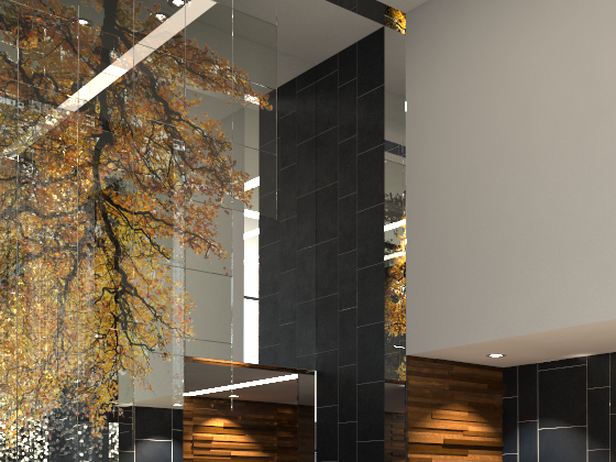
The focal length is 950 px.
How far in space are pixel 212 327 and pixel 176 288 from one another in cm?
43

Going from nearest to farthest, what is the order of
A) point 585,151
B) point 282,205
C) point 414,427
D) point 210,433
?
point 585,151 → point 414,427 → point 282,205 → point 210,433

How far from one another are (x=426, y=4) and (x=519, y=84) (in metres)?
1.54

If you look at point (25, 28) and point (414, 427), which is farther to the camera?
point (414, 427)

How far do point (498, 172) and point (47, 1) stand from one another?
3.67 meters

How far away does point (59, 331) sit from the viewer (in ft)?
23.7

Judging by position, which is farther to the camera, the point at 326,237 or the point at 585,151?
the point at 326,237

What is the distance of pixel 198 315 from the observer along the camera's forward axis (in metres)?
7.96

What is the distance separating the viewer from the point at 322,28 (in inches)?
387

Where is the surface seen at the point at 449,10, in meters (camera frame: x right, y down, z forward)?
(1.25, -1.85, 9.03)

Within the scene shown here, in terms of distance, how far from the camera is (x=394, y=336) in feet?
29.0

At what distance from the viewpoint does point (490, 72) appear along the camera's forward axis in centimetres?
847

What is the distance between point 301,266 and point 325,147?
123 cm

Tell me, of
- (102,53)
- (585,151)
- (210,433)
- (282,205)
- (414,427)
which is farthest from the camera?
(210,433)

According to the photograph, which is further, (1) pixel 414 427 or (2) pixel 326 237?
(2) pixel 326 237

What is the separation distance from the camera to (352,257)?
954 centimetres

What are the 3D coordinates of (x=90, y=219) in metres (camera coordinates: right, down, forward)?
(-1.64, -0.06, 7.59)

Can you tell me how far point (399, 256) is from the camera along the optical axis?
898 centimetres

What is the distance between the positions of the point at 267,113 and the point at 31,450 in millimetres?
3634

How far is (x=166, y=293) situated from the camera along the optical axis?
7.83 m

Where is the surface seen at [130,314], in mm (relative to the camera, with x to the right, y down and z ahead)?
(-1386, 645, 7598)

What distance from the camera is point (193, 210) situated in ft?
26.8

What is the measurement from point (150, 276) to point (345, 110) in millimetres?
3162
